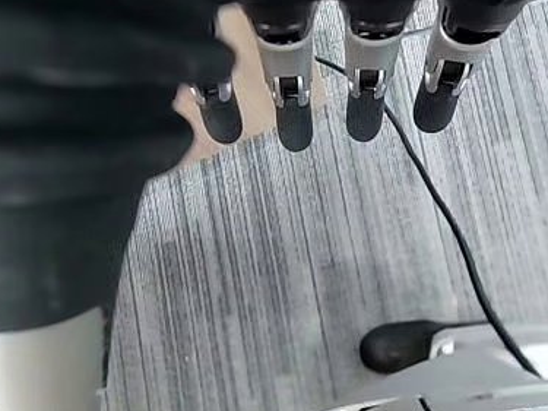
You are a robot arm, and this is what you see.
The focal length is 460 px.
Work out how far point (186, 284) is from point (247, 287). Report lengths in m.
0.090 m

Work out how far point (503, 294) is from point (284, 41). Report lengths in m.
0.548 m

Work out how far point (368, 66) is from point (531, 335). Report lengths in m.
0.541 m

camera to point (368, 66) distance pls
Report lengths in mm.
156 mm

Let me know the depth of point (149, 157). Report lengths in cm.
6.1 cm

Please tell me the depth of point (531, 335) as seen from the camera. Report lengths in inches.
22.2 in

